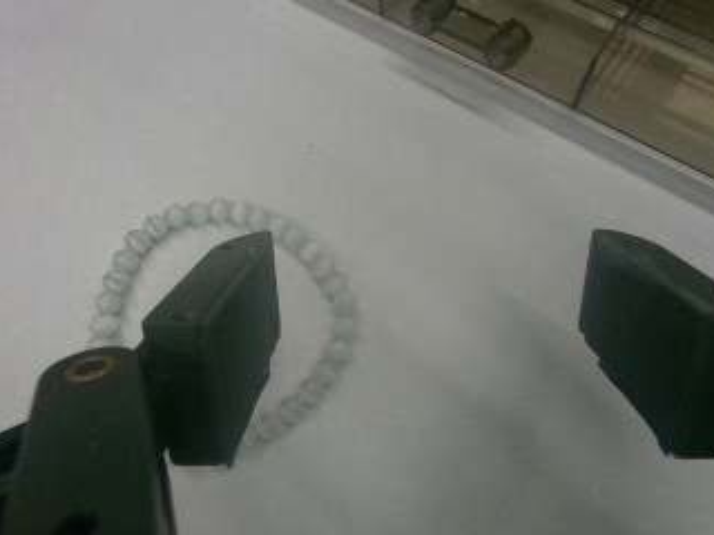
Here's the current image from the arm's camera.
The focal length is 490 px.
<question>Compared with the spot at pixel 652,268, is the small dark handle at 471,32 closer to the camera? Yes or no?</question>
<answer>no</answer>
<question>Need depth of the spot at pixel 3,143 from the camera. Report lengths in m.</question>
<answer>0.149 metres from the camera.</answer>
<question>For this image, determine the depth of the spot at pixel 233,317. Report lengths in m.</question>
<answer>0.077 metres from the camera.</answer>
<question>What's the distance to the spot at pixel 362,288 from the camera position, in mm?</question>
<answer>It's roughly 123 millimetres from the lens.</answer>
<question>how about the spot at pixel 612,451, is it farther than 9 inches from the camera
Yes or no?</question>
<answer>no</answer>
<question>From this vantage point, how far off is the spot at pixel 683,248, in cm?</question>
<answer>Maybe 12.3 centimetres.</answer>
